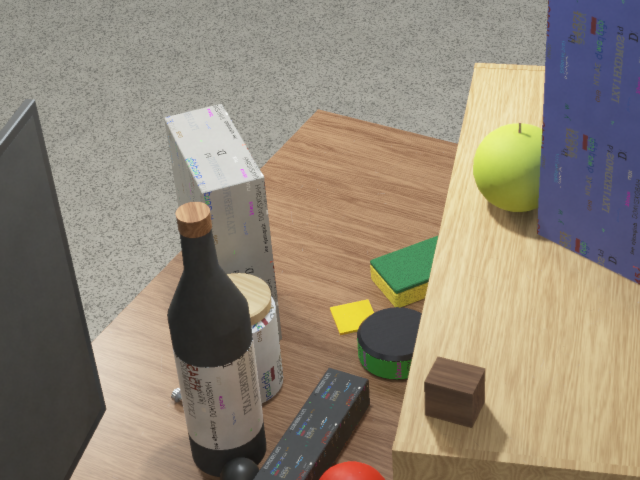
From where the picture was taken, the can is about 4.6 feet away.
Comparing the tile at pixel [350, 315] and the block at pixel [454, 391], the smaller distance from the camera belongs to the block.
The camera's distance to the bottle comes out to 4.0 feet.
